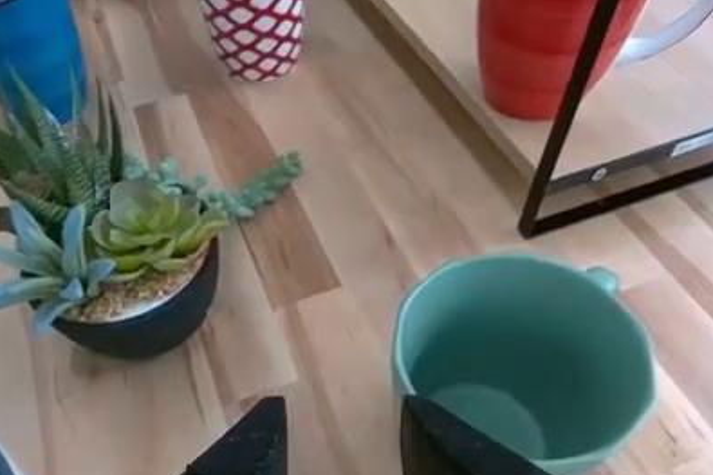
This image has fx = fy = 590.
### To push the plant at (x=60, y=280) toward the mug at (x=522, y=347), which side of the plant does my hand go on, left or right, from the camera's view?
Left

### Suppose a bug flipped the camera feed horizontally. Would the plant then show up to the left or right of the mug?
Right

